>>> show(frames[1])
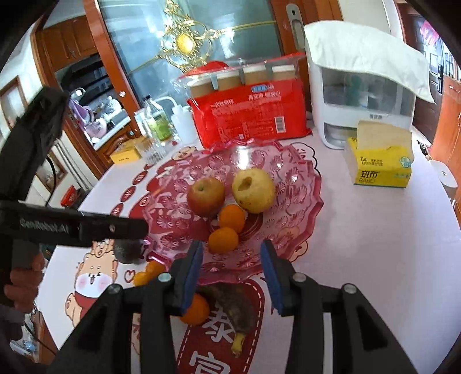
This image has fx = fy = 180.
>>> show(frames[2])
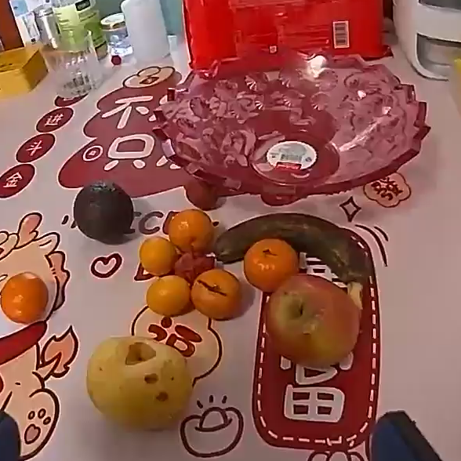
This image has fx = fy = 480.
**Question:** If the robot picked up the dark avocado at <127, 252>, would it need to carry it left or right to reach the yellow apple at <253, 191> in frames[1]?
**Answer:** Right

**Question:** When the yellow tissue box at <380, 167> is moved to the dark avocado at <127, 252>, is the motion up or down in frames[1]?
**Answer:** Down

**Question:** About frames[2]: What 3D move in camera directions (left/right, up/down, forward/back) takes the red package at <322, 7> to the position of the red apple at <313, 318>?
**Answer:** Left by 9.3 centimeters; down by 39.9 centimeters; back by 24.5 centimeters

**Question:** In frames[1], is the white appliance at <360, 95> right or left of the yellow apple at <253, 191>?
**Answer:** Right

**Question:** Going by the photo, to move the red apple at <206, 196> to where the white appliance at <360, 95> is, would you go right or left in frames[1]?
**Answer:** Right

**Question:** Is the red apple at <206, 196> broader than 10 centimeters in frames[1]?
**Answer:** Nope

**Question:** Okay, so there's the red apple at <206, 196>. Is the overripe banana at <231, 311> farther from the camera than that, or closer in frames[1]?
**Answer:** Closer

